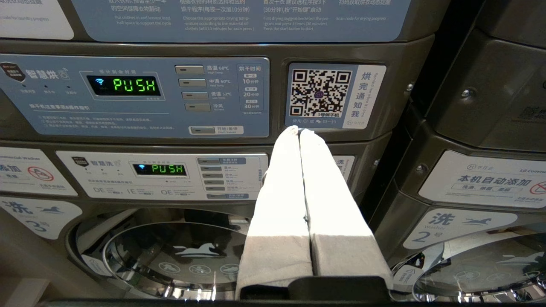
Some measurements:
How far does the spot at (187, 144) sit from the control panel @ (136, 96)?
8cm
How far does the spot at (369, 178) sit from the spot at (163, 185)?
31cm
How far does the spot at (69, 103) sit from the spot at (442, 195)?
52cm
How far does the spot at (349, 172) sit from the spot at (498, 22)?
24cm
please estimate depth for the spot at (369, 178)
45cm
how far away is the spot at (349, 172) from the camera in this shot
41cm
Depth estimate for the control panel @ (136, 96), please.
30cm
